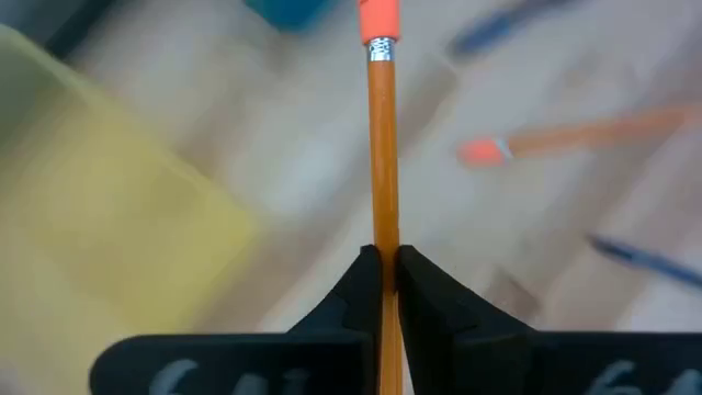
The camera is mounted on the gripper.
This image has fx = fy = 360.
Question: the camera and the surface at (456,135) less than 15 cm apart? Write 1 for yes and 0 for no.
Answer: 0

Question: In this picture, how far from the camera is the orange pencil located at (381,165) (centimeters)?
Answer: 9.8 cm

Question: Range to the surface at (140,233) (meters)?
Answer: 0.237 m

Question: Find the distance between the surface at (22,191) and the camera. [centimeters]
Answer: 24.2 cm

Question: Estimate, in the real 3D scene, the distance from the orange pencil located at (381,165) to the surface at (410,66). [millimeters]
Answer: 169 mm

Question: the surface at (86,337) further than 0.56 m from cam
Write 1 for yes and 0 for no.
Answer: 0

